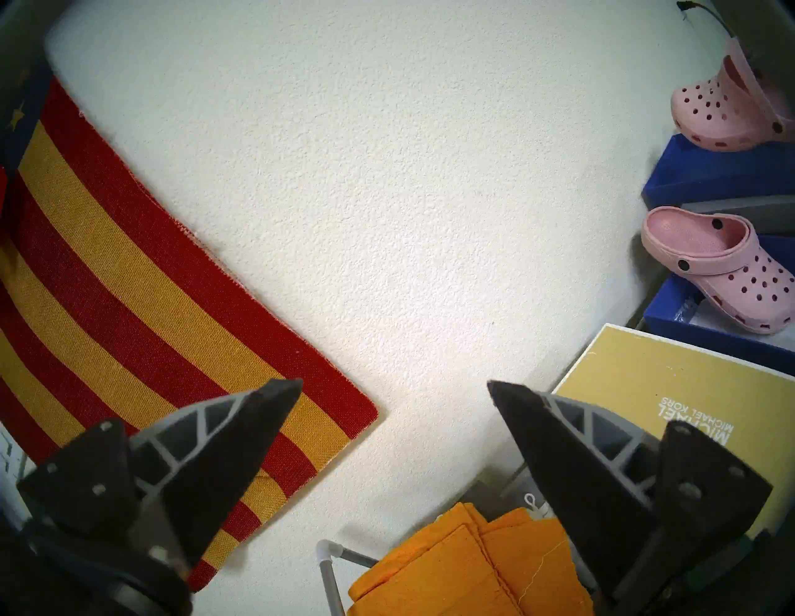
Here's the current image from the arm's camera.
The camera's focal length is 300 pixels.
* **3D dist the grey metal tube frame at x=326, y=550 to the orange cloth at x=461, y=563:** 153 millimeters.
